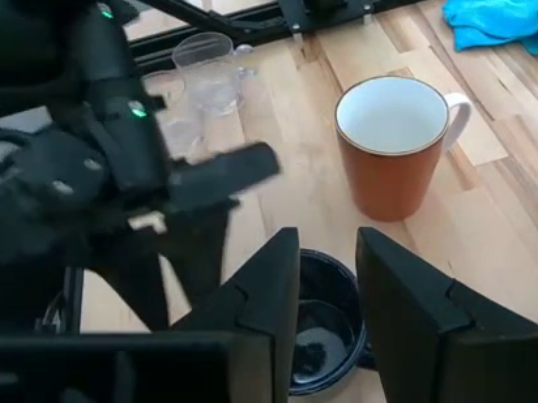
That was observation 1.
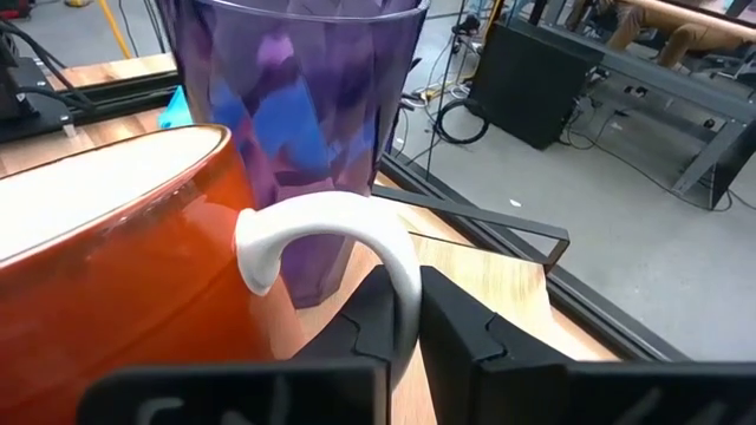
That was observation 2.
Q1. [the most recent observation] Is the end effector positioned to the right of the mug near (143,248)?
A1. Yes

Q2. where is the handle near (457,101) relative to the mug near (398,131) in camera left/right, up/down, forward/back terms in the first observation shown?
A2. Right 6.0 cm, up 2.9 cm and forward 2.9 cm

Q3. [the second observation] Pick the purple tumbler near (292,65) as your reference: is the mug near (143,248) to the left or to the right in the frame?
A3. Left

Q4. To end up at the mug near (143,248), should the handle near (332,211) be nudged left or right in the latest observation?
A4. Left

